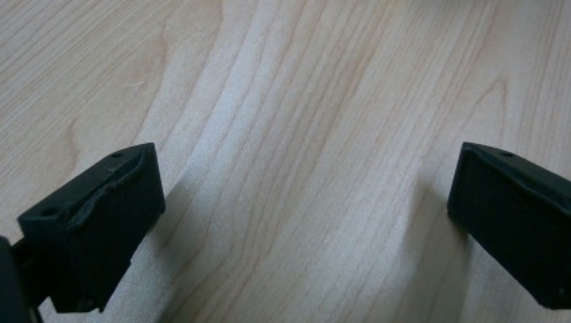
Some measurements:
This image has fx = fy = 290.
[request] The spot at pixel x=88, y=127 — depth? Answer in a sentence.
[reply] I'd say 4.2 inches.
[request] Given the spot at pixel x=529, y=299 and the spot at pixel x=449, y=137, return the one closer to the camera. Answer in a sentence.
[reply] That would be the spot at pixel x=529, y=299.
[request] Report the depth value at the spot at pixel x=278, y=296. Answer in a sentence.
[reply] It's about 3.3 inches away.
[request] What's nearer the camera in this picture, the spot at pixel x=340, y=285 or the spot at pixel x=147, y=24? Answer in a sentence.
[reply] The spot at pixel x=340, y=285 is closer.
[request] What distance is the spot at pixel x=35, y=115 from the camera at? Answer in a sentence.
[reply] I'd say 4.2 inches.
